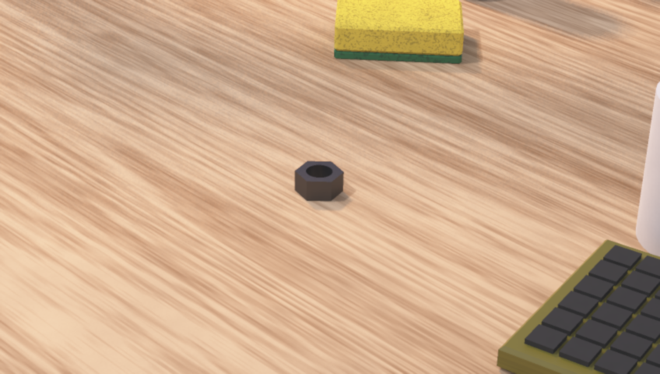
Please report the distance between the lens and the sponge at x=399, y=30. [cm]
107.3cm
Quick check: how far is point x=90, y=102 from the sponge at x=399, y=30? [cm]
22.5cm
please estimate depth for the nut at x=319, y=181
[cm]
89.9cm
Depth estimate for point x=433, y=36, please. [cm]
107.4cm
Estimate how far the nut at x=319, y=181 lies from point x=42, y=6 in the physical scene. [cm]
36.1cm
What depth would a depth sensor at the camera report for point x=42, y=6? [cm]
115.7cm
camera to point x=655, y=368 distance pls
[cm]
73.7cm
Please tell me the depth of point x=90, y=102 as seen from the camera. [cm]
101.4cm
